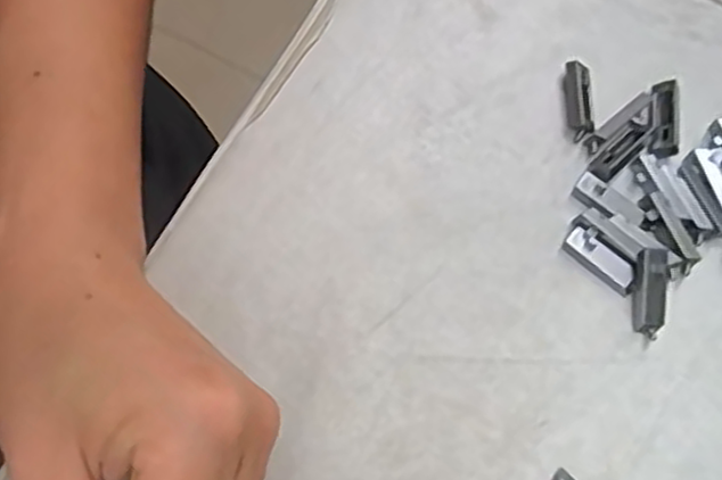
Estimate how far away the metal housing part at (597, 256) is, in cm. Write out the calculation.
Edge pixels: (567, 234), (631, 285)
Physical size: about 2.5 cm
Size in pixels = sqrt((631 - 567)^2 + (285 - 234)^2) = 82 px
Focal length: about 770 px
Distance from the camera = focal length * physical size / size in pixels = 770 * 2.5 / 82 = 23.5 cm
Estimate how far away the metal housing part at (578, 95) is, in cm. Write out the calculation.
Edge pixels: (574, 59), (581, 141)
Physical size: about 2.7 cm
Size in pixels = sqrt((581 - 574)^2 + (141 - 59)^2) = 82 px
Distance from the camera = focal length * physical size / size in pixels = 770 * 2.7 / 82 = 25.4 cm
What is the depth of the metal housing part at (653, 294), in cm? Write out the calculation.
Edge pixels: (658, 247), (648, 340)
Physical size: about 2.8 cm
Size in pixels = sqrt((658 - 648)^2 + (340 - 247)^2) = 94 px
Distance from the camera = focal length * physical size / size in pixels = 770 * 2.8 / 94 = 22.9 cm
